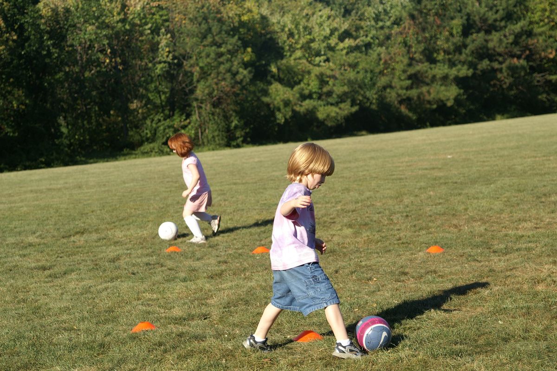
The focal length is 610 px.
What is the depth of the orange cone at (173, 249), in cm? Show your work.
Edges: (165, 250), (181, 249)
Real size ≈ 22.4 cm
Apparent size = sqrt((181 - 165)^2 + (250 - 249)^2) = 16 px
Distance from the camera = focal length * real size / apparent size = 610 * 22.4 / 16 = 854.0 cm
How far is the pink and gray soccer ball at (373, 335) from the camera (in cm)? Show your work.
Edges: (355, 333), (391, 333)
Real size ≈ 25.9 cm
Apparent size = 391 - 355 = 36 px
Distance from the camera = focal length * real size / apparent size = 610 * 25.9 / 36 = 438.9 cm
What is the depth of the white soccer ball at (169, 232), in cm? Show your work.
Edges: (157, 231), (178, 231)
Real size ≈ 30.9 cm
Apparent size = 178 - 157 = 21 px
Distance from the camera = focal length * real size / apparent size = 610 * 30.9 / 21 = 897.6 cm
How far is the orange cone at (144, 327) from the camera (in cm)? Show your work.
Edges: (131, 330), (155, 326)
Real size ≈ 20.5 cm
Apparent size = sqrt((155 - 131)^2 + (330 - 326)^2) = 24 px
Distance from the camera = focal length * real size / apparent size = 610 * 20.5 / 24 = 521.0 cm
